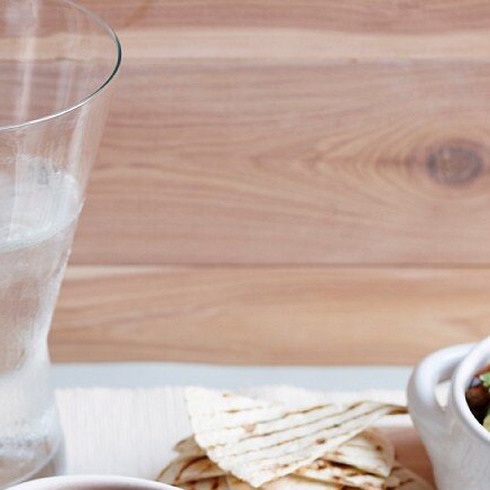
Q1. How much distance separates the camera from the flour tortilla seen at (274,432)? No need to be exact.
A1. 101 cm

